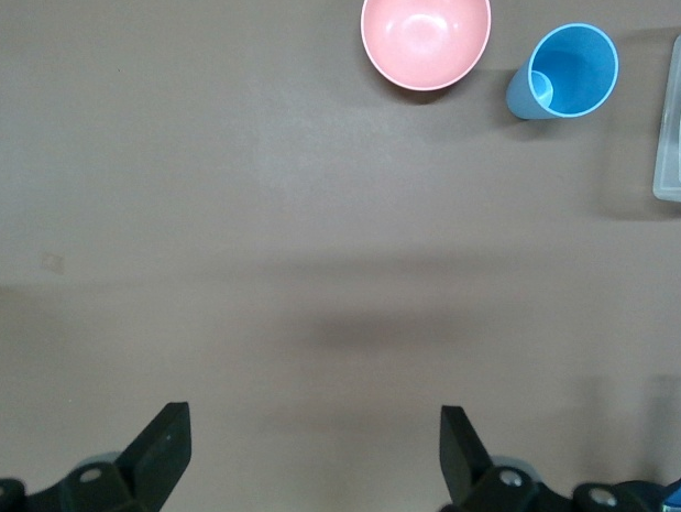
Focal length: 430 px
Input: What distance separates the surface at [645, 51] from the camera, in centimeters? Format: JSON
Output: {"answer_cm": 48.4}
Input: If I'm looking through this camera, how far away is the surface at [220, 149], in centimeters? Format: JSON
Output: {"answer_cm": 52.5}
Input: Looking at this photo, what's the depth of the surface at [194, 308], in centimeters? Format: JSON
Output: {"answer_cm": 56.0}
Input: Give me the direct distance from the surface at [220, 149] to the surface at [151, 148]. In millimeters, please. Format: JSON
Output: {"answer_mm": 87}
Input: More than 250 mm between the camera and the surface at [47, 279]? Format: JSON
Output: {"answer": true}
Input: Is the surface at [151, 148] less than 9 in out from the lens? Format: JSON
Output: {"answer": false}
